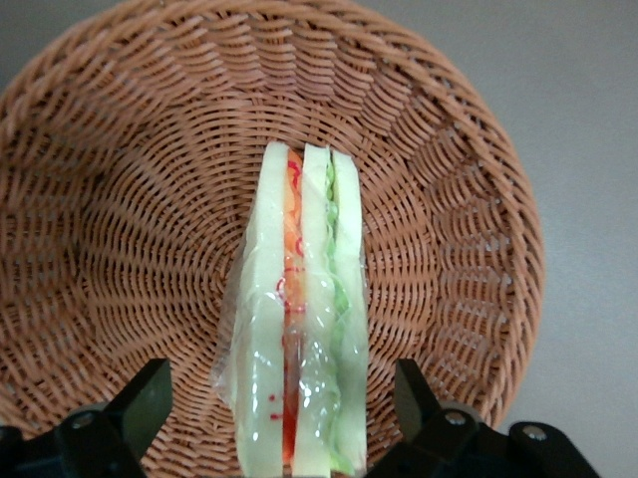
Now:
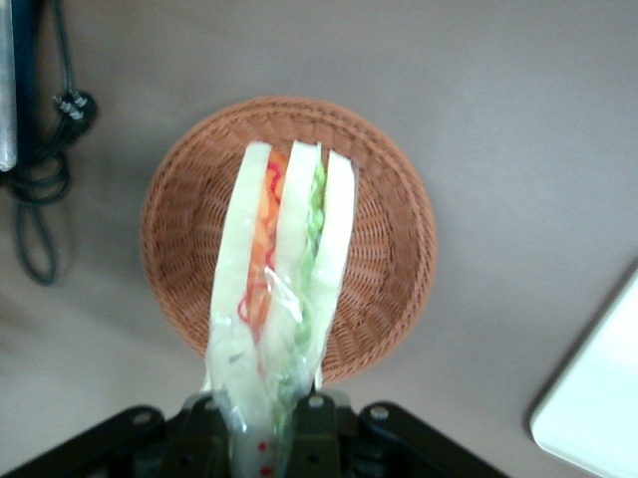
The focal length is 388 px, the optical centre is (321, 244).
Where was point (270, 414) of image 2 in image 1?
moved
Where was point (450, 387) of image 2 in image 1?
out of view
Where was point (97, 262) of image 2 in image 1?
out of view
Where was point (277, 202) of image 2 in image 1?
moved
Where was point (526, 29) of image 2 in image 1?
out of view
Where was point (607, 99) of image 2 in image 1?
out of view
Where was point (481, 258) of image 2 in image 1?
[556, 387]
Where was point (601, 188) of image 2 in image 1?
out of view
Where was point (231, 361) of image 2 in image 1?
moved
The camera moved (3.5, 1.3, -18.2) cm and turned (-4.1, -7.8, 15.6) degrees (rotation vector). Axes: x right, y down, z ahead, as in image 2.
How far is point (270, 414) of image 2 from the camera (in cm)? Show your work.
Same point in image 1: it moved, so can't triangulate
Depth ≈ 11.6 cm
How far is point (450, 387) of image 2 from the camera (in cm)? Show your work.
Same point in image 1: out of view, so can't triangulate
Depth ≈ 45.8 cm
